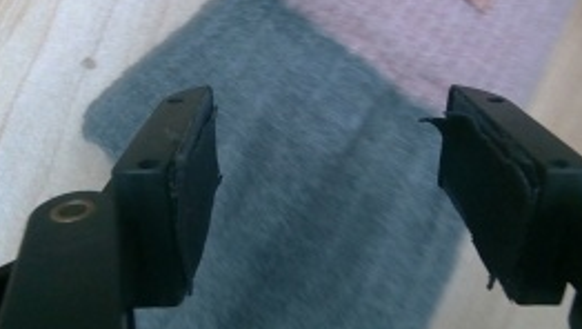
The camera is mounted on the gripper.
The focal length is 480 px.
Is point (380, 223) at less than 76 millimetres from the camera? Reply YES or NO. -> NO.
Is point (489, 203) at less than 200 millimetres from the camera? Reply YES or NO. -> YES.
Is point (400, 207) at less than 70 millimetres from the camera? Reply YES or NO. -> NO.
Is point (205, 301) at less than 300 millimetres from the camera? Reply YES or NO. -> YES.
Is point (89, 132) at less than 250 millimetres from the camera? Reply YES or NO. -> YES.
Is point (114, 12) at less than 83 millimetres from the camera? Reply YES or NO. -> NO.
